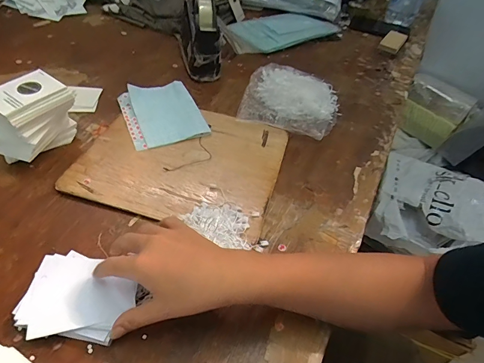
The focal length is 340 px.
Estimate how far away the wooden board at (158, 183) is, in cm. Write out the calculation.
Endpoints: (55, 182), (261, 230)
Real size ≈ 32.6 cm
Apparent size = √((261 − 55)² + (230 − 182)²) = 212 px
Depth = focal length × real size ÷ apparent size = 340 × 32.6 ÷ 212 = 52.3 cm
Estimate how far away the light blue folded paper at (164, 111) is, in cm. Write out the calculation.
Endpoints: (125, 120), (195, 102)
Real size ≈ 12.5 cm
Apparent size = √((195 − 125)² + (120 − 102)²) = 72 px
Depth = focal length × real size ÷ apparent size = 340 × 12.5 ÷ 72 = 59.0 cm
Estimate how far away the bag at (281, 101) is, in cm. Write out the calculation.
Endpoints: (245, 89), (338, 114)
Real size ≈ 17.9 cm
Apparent size = √((338 − 245)² + (114 − 89)²) = 96 px
Depth = focal length × real size ÷ apparent size = 340 × 17.9 ÷ 96 = 63.4 cm
